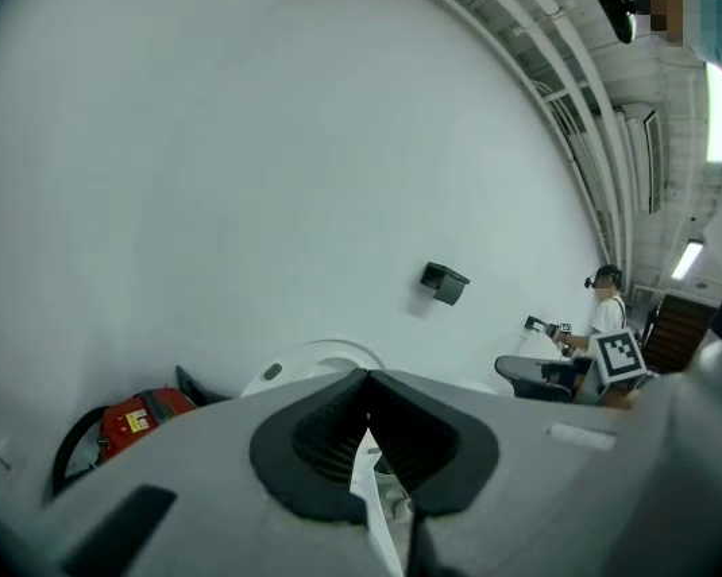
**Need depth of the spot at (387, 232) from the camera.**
74.1cm.

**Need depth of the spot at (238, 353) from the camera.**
66.5cm.

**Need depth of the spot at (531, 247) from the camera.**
112.0cm.

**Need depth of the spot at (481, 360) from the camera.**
119.3cm.

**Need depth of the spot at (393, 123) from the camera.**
62.9cm.

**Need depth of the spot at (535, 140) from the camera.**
92.8cm.

